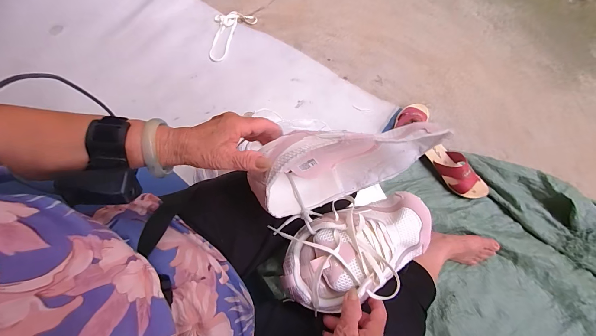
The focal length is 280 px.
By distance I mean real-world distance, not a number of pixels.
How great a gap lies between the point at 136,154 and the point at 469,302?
802 millimetres

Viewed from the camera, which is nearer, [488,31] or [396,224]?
[396,224]

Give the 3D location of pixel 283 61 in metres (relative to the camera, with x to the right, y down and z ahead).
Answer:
(-0.052, -0.376, 0.989)

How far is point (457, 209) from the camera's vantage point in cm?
78.3

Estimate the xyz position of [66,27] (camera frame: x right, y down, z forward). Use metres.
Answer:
(-0.889, -0.540, 1.074)

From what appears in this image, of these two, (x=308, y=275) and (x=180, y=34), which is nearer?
(x=308, y=275)

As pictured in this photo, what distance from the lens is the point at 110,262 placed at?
0.212m

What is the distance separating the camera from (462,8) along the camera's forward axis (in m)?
1.104

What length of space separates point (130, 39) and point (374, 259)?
116.9cm

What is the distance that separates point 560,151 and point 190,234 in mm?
1061

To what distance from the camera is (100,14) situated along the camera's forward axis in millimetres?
1093

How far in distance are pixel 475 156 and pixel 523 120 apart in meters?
0.237

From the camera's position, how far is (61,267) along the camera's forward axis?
18.3cm

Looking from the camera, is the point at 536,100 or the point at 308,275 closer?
the point at 308,275

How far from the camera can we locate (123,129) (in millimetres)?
290

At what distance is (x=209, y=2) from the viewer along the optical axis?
113.9 cm

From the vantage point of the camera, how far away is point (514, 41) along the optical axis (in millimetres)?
1036

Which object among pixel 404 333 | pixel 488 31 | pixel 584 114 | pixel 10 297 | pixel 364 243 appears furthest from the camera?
pixel 488 31

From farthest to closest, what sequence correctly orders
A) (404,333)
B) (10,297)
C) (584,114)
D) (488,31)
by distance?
(488,31) > (584,114) > (404,333) > (10,297)

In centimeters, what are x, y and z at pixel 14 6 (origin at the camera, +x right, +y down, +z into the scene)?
(-110.5, -62.8, 109.0)

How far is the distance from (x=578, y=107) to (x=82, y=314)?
1.321m

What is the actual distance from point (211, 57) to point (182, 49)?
0.120 metres

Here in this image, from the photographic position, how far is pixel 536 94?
37.10 inches
